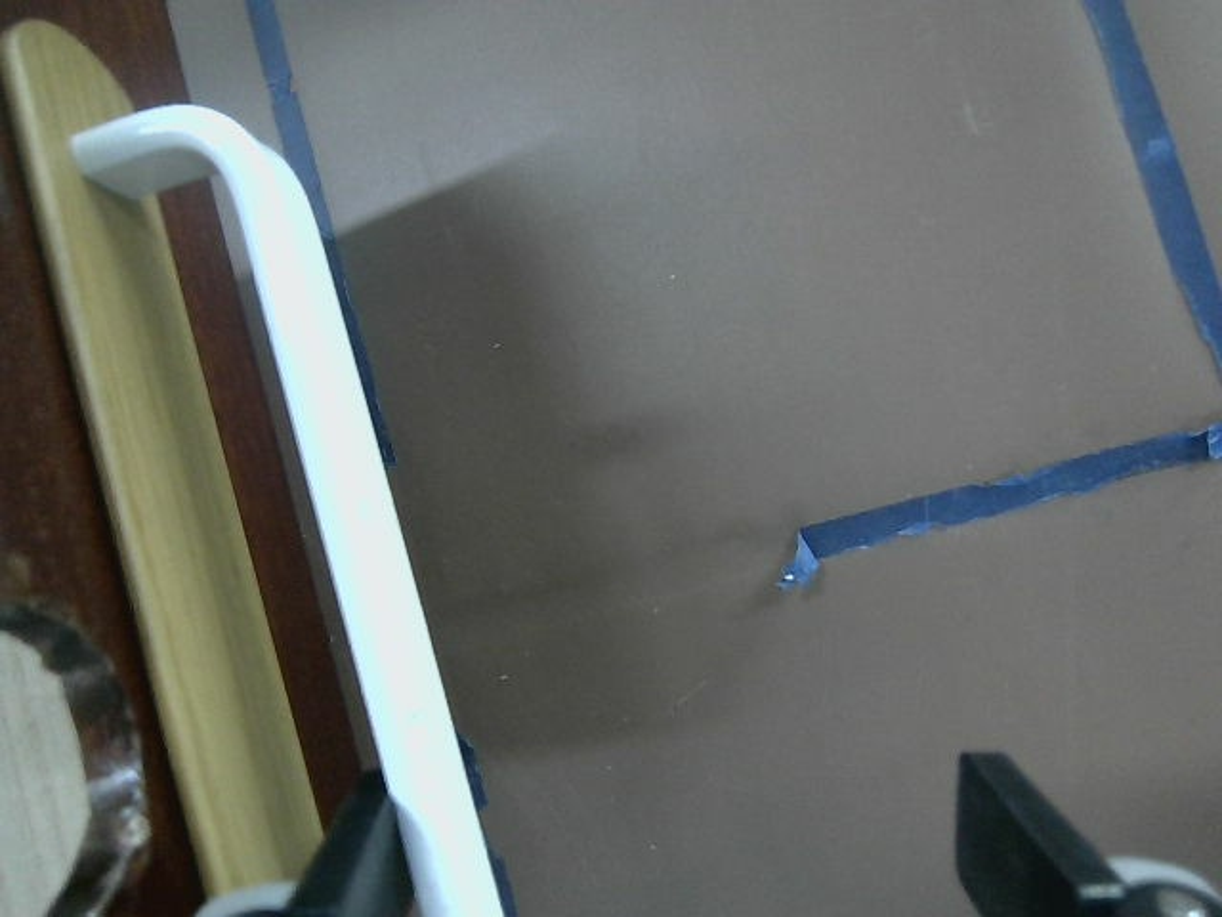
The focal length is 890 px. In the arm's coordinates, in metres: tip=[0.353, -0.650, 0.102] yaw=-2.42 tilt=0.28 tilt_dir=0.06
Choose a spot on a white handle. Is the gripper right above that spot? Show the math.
White handle: at (149, 151)
Going straight down, the gripper lands at: (734, 673)
Error right in the image ≈ -0.085 m
Error up in the image ≈ 0.112 m
Image right, in the arm's axes = (cos(yaw), sin(yaw)) = (cos(-2.42), sin(-2.42)) = (-0.751, -0.661)
Image up, in the arm's axes = (-sin(yaw), cos(yaw)) = (0.661, -0.751)
Move = error right × image right + error up × image up = -0.085 × (-0.751, -0.661) + 0.112 × (0.661, -0.751) = (0.138, -0.028) m
Goal = tip + move = (0.353, -0.650) + (0.138, -0.028) = (0.491, -0.678) m
Length of the move = √(0.138² + (-0.028)²) = 0.141 m
Lined up (within 0.02 m)? 0.141 ≥ 0.02, so no
